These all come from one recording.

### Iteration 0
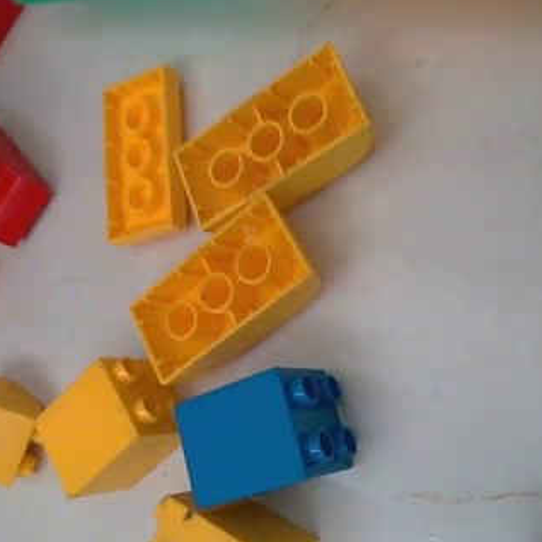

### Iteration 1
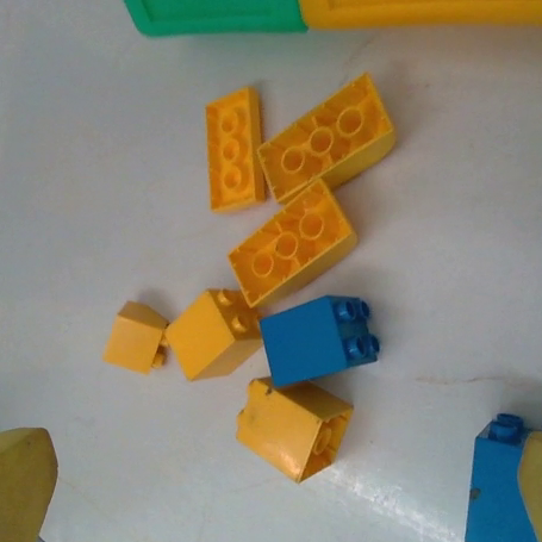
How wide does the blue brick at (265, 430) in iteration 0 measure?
3cm.
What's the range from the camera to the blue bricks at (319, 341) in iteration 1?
20cm.
